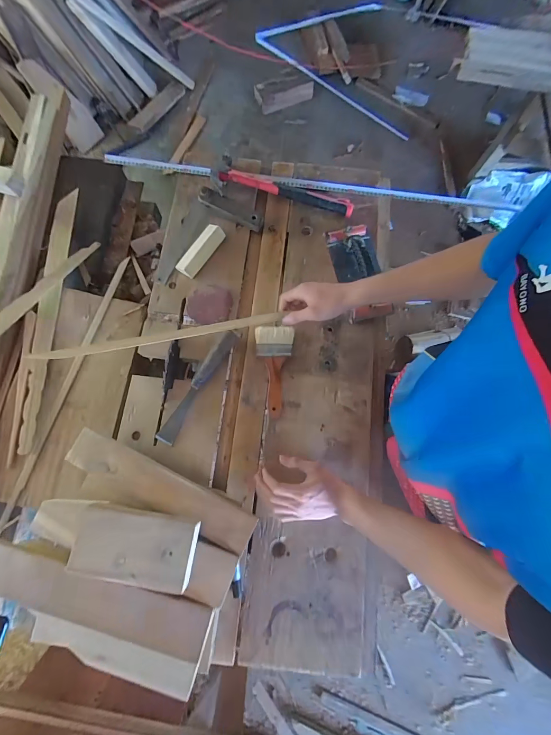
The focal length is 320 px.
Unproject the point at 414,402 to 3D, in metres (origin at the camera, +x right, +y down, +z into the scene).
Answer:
(0.190, 0.048, 0.438)

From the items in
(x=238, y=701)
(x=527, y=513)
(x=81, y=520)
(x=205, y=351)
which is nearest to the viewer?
(x=527, y=513)

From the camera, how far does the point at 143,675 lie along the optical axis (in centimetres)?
47.5

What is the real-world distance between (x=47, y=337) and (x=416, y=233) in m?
1.88

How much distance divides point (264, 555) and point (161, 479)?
0.23m

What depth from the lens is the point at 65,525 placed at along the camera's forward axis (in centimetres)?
50.5

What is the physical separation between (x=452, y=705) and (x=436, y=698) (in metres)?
0.07

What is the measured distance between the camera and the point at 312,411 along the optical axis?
638mm

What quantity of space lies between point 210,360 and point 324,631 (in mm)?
512

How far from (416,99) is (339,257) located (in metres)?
2.14

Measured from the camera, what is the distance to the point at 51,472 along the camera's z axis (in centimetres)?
64.0

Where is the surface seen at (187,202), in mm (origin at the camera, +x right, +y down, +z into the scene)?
(-201, -376, 732)

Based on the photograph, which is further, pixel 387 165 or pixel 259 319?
pixel 387 165

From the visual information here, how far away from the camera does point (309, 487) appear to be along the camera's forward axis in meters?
0.53

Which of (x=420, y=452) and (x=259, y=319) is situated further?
(x=259, y=319)

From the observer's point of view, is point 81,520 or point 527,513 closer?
point 527,513

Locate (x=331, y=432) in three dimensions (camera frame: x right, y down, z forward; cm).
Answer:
(10.8, 12.7, 62.4)

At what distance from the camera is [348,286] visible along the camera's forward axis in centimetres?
54.2

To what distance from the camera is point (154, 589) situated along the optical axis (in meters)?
0.46

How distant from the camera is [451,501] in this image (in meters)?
0.44

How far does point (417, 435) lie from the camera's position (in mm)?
411

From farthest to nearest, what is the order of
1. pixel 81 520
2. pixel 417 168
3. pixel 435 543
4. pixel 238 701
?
1. pixel 417 168
2. pixel 238 701
3. pixel 81 520
4. pixel 435 543

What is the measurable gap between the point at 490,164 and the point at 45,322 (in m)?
2.14
